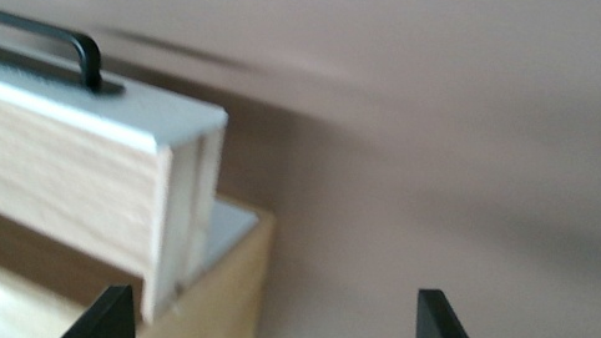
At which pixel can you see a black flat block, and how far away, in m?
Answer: Not in frame.
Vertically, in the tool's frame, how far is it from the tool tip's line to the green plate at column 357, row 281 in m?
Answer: Green plate not found.
